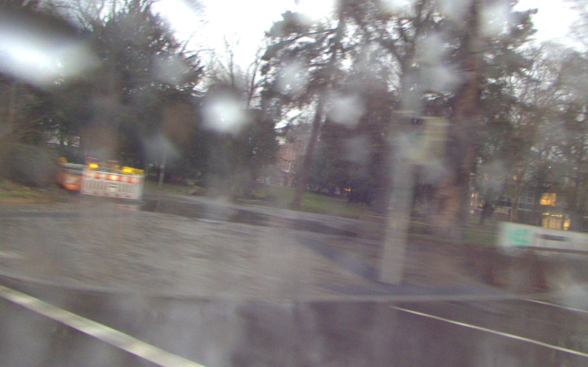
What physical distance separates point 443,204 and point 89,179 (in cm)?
1527

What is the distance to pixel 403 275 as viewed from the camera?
34.5 feet

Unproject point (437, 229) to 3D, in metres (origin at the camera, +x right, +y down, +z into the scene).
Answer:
(6.89, 2.13, 23.15)

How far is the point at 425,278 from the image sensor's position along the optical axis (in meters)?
10.3

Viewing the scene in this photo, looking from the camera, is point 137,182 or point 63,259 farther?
point 137,182

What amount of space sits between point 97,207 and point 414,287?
15.3 m

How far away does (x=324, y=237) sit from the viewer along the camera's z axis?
1671 cm

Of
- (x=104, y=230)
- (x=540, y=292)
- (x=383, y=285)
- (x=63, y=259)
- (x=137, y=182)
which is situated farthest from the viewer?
(x=137, y=182)

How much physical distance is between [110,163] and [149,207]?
233cm

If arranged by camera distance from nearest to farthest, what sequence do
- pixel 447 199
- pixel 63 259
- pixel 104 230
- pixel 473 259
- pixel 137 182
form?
pixel 63 259
pixel 473 259
pixel 104 230
pixel 137 182
pixel 447 199

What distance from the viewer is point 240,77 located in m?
33.3

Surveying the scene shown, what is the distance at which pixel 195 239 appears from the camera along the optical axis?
1241 centimetres

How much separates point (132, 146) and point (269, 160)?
12908 millimetres

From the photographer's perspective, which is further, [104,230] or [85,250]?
[104,230]

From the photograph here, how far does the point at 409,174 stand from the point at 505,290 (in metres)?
3.43

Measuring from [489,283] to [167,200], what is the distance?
14613mm

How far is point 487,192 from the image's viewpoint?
216ft

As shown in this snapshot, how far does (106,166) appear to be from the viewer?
21.4 m

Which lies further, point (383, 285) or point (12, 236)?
point (12, 236)

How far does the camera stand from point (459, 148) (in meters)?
22.6

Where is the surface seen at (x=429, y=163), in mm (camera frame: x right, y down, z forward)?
(2544, -356, 9035)

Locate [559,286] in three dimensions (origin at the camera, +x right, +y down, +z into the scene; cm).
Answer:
(594, 220, 1042)

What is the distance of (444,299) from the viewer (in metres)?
8.39
